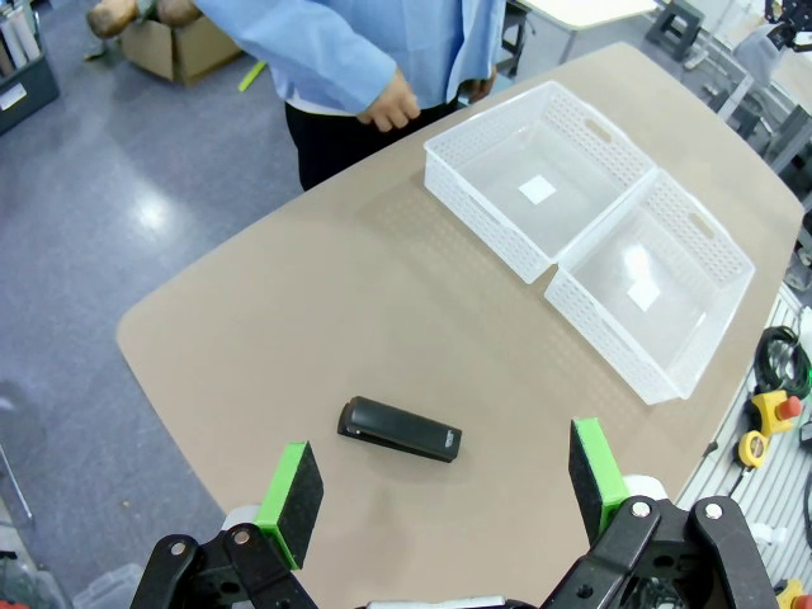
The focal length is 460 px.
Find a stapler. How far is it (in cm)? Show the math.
Location: (400, 429)
Opposite edges: (341, 413), (458, 445)
Span in the image = sqrt((458 - 341)^2 + (445 - 413)^2) = 121 px
True span ≈ 11.5 cm
Depth = focal length * true span / span in the image = 460 * 11.5 / 121 = 43.7 cm
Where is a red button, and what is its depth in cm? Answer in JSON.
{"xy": [772, 409], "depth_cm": 62.4}
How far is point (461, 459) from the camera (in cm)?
45.7
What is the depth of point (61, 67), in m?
1.935
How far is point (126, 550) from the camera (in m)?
1.053
